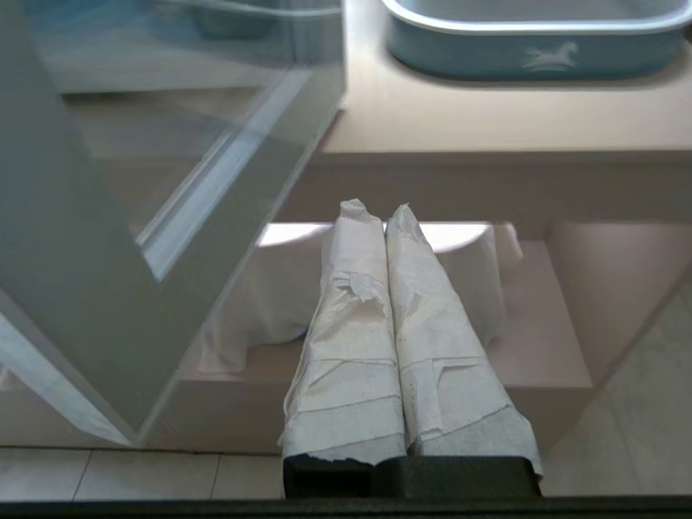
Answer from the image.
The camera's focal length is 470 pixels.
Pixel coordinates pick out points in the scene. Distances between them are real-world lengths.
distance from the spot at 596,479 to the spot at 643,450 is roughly 14.9 cm
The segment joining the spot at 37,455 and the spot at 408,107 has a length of 124.8 cm.
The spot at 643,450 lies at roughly 112.5 cm from the camera.
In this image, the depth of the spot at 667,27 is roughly 47.7 cm.
